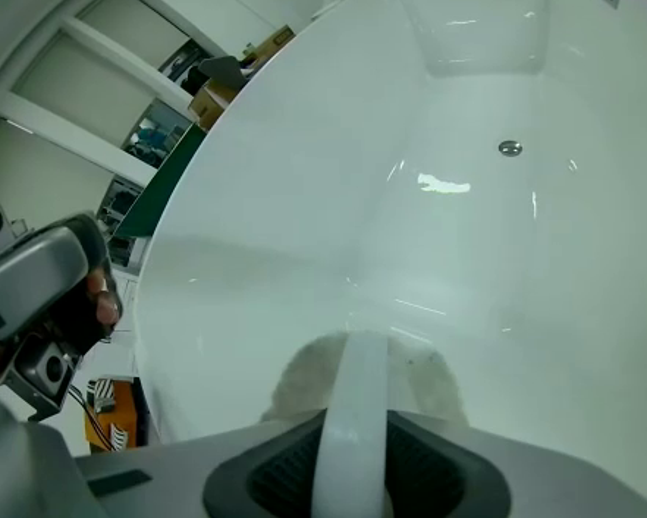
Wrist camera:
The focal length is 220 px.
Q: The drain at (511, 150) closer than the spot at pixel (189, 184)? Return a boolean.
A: False
